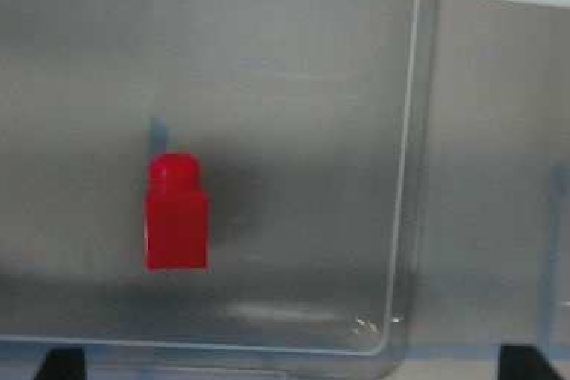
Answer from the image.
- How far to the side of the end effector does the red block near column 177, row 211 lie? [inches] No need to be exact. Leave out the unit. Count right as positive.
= -2
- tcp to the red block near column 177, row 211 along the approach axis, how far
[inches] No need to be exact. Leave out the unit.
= 7
